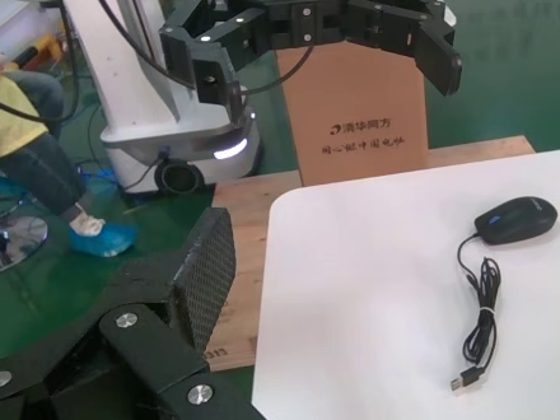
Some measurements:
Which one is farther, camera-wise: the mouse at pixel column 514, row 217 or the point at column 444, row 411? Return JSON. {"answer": "mouse at pixel column 514, row 217"}
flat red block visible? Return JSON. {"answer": false}
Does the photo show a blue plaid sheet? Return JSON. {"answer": false}
